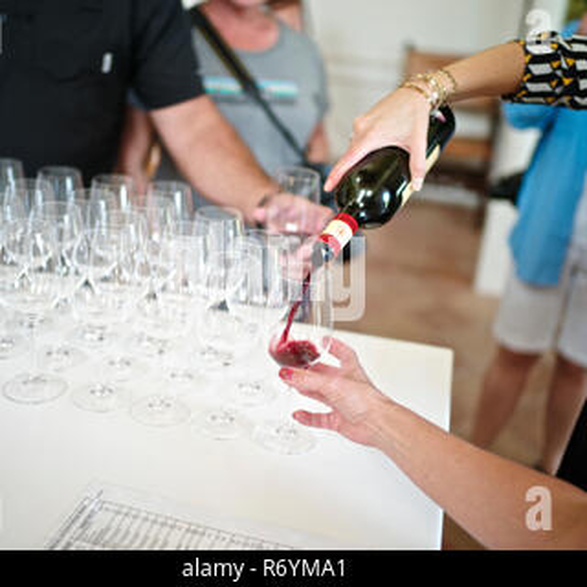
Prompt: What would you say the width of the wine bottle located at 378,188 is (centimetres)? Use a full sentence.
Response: A grasp on the wine bottle located at 378,188 requires a jaw opening of about 6.6 centimetres.

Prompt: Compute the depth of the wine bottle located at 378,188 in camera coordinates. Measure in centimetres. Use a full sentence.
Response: Measured from the camera, the wine bottle located at 378,188 is 107.0 centimetres away.

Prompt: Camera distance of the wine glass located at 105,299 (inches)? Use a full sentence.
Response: The z-distance from the camera to the wine glass located at 105,299 is 43.3 inches.

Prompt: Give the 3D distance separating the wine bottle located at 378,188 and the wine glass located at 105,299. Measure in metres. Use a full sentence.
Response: The segment joining the wine bottle located at 378,188 and the wine glass located at 105,299 has a length of 0.323 metres.

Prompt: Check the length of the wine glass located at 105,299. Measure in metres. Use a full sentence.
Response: The span of the wine glass located at 105,299 along its longest direction is 0.214 metres.

